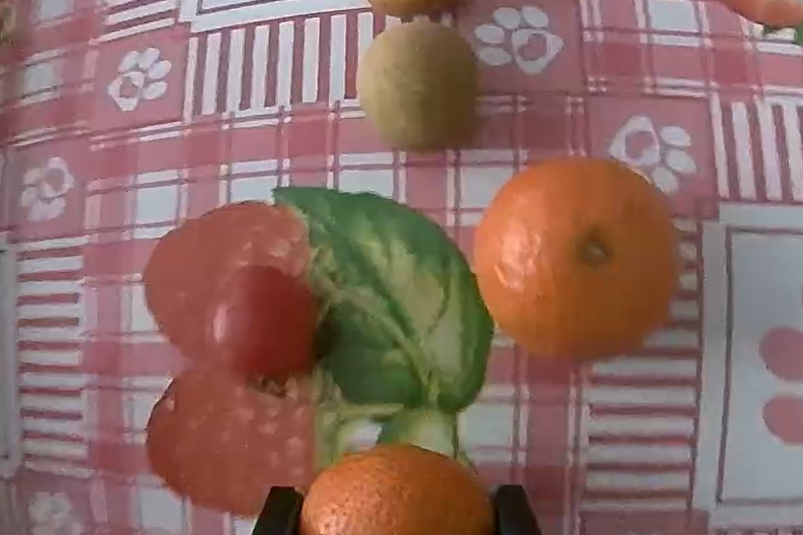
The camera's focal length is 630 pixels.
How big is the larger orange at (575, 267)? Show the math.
Real span ≈ 3.8 cm
Opposite edges: (575, 156), (575, 360)
Apparent span = 360 − 156 = 204 px
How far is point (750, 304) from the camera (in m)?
0.127
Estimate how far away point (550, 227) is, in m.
0.104
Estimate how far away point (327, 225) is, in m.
0.145
